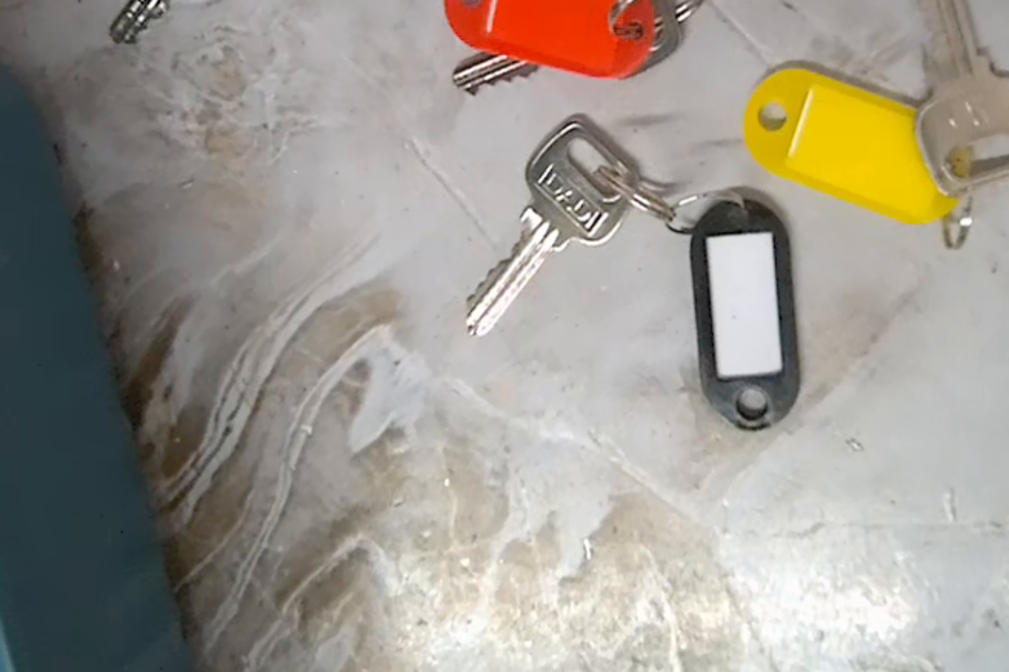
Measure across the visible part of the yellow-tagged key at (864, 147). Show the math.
Real span ≈ 4.0 cm
Edges: (749, 105), (928, 171)
Span in the image = √((928 - 749)² + (171 - 105)²) = 191 px
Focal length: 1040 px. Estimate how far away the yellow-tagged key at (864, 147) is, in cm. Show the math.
Distance = focal length × real span / span in the image = 1040 × 4.0 / 191 = 21.8 cm
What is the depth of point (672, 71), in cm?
23.0
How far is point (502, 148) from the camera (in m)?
0.238
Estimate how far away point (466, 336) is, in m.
0.244
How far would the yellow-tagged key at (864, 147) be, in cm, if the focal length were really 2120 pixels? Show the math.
Distance = focal length × real span / span in the image = 2120 × 4.0 / 191 = 44.4 cm
